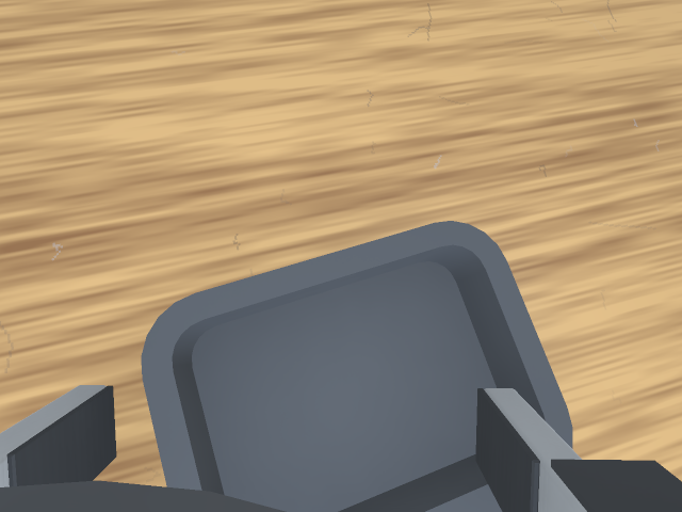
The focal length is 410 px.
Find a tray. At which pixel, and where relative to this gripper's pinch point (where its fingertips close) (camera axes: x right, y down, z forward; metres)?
(347, 377), offset (0.015, -0.006, 0.022)

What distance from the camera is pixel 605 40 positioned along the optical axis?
0.617 ft

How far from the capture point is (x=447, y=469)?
0.432 ft

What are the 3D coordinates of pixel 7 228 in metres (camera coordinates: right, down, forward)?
(-0.111, -0.009, 0.138)

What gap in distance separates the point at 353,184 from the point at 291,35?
0.07 m

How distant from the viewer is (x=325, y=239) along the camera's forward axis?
0.15 metres

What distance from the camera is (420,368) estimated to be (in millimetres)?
141

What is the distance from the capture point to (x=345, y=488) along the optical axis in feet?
0.42

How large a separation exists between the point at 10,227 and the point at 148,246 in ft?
0.15

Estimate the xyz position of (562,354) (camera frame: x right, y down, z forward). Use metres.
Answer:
(0.081, 0.036, 0.151)

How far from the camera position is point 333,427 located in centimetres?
13.3

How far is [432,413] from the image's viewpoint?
0.452 feet

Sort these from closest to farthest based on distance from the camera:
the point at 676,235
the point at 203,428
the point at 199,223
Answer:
the point at 203,428
the point at 199,223
the point at 676,235

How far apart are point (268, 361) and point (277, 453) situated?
2.8 cm

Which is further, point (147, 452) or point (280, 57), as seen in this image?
point (280, 57)

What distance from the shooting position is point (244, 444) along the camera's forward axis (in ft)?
0.42

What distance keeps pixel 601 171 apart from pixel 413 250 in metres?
0.10

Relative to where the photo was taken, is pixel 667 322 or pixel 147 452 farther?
pixel 667 322
